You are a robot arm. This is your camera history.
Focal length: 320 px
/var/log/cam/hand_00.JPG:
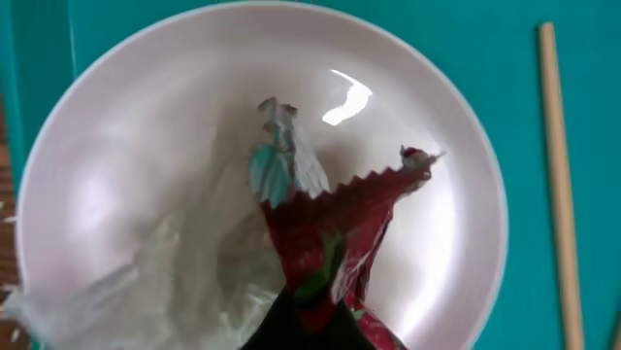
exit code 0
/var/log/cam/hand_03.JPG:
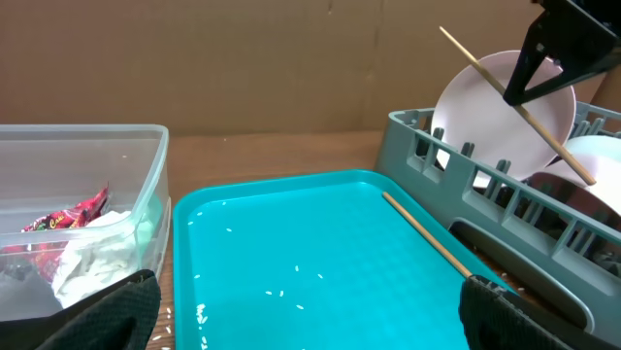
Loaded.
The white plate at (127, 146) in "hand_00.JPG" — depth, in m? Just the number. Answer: 0.124
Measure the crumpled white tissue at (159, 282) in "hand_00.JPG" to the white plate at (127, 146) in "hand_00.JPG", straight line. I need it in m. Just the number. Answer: 0.058
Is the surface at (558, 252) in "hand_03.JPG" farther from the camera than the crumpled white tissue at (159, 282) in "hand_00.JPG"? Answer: yes
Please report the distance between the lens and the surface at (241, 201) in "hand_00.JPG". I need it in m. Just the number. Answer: 0.132
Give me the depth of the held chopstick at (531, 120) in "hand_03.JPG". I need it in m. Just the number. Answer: 0.332
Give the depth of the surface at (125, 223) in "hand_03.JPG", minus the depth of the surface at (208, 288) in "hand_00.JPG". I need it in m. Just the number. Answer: 0.078
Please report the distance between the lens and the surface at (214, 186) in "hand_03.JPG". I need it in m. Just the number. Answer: 0.408
